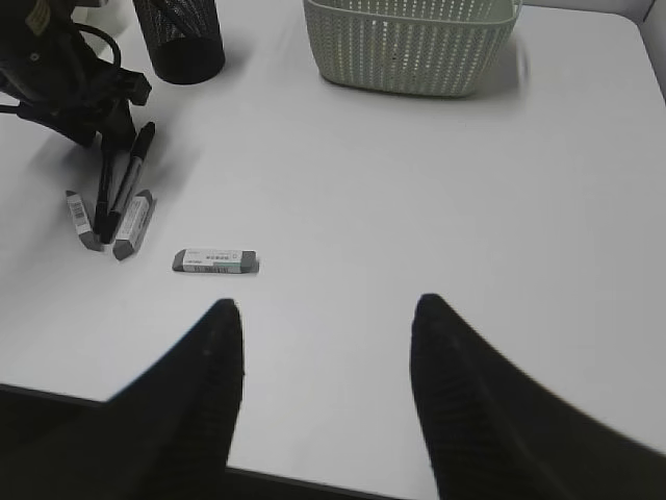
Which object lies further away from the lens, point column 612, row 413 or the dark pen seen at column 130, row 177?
Between point column 612, row 413 and the dark pen seen at column 130, row 177, the one lying at greater depth is the dark pen seen at column 130, row 177.
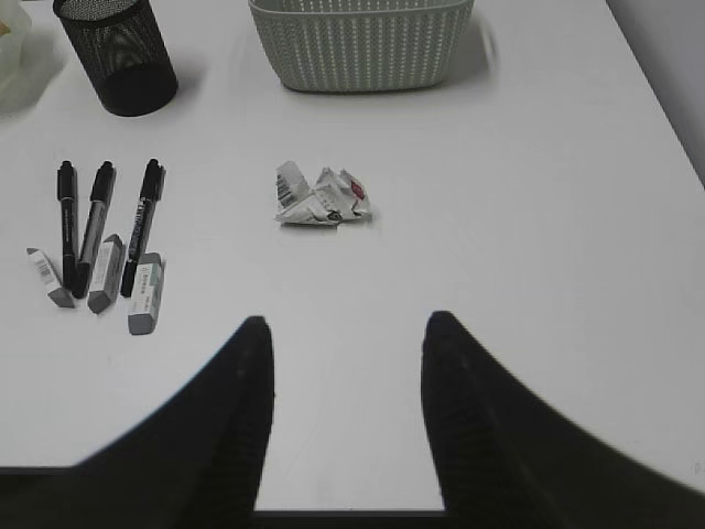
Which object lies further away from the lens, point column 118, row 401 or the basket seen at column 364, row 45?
Between point column 118, row 401 and the basket seen at column 364, row 45, the one lying at greater depth is the basket seen at column 364, row 45.
